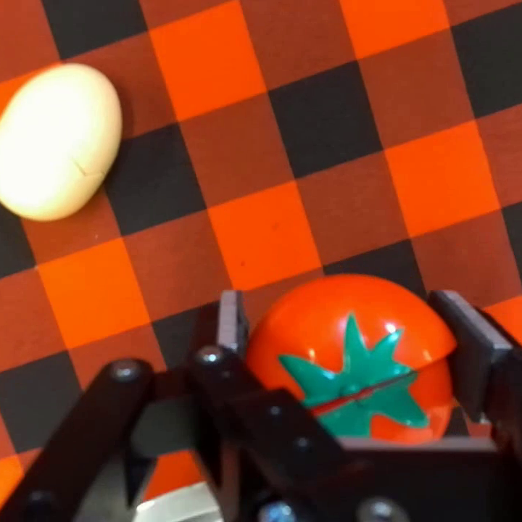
The vertical direction in the picture that takes the tomato near (349, 341) to the egg is up.
from the camera's view, the tomato near (349, 341) is, relative to the egg, on the right.
